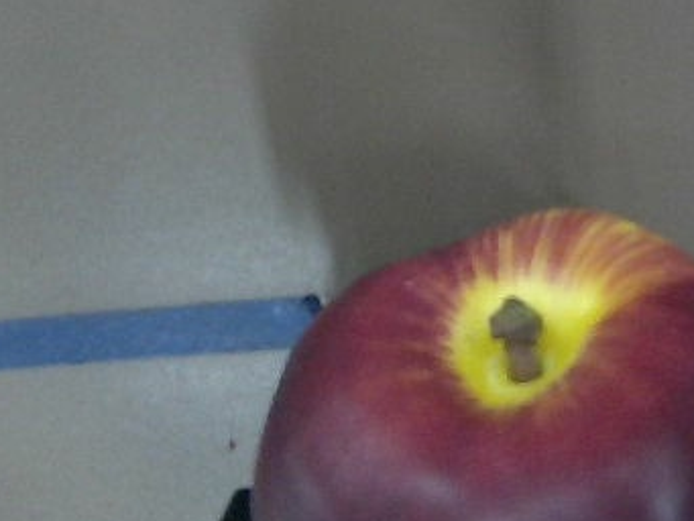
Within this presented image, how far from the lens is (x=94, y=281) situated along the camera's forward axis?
0.17 meters

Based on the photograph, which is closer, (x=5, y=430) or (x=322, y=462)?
(x=322, y=462)

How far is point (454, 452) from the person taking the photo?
106 mm

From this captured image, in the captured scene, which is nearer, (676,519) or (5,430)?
(676,519)

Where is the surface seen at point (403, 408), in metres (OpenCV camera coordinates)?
(0.007, 0.017, 0.111)

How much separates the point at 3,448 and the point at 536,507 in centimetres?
12.0

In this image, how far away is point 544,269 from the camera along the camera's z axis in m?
0.12

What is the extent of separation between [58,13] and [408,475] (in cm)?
9.0

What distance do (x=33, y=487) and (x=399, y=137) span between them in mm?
100

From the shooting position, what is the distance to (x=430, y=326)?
0.389 ft

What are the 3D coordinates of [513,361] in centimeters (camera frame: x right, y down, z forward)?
(2.0, 1.2, 11.2)

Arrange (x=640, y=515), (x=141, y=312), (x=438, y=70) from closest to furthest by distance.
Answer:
(x=640, y=515) → (x=438, y=70) → (x=141, y=312)

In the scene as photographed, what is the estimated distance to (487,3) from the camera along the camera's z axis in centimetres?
13.6

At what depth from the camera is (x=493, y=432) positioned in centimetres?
10.6

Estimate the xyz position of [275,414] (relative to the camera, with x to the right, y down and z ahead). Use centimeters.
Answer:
(-0.9, 2.0, 12.6)

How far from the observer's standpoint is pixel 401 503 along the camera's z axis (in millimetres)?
107

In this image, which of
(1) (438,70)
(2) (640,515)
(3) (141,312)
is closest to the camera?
(2) (640,515)

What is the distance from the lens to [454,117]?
0.475 feet

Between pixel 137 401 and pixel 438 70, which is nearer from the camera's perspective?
pixel 438 70

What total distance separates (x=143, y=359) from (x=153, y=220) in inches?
1.07

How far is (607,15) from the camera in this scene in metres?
0.13

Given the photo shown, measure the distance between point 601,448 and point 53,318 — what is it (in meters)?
0.11

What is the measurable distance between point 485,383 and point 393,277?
24 millimetres
